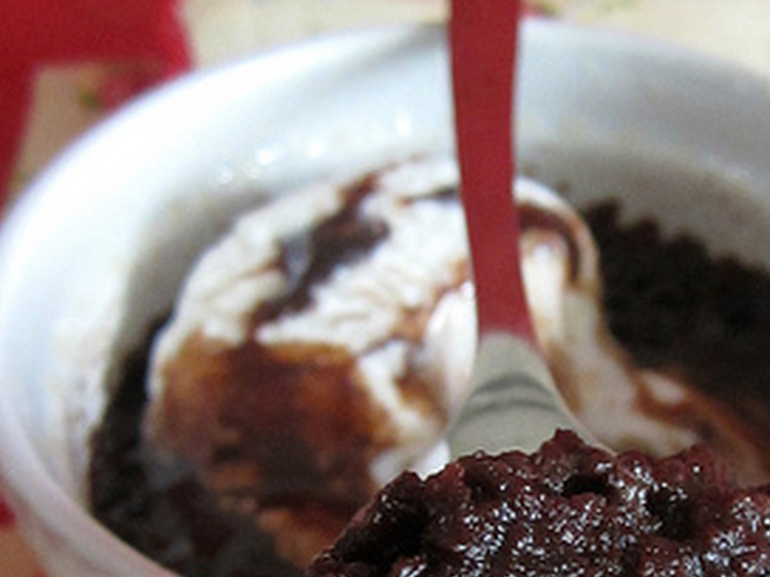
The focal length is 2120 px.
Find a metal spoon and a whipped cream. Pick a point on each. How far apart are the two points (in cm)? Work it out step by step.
Metal spoon: at (491, 168), depth: about 19.1 cm
Whipped cream: at (380, 352), depth: about 19.3 cm
Difference across the image: about 1.9 cm
Depth difference = 19.3 - 19.1 = 0.2 cm
Distance = sqrt(difference across the image^2 + depth difference^2) = sqrt(1.9^2 + 0.2^2) = 1.9 cm
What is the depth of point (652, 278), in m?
0.215
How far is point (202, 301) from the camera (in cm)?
19.8
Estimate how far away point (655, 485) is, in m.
0.150
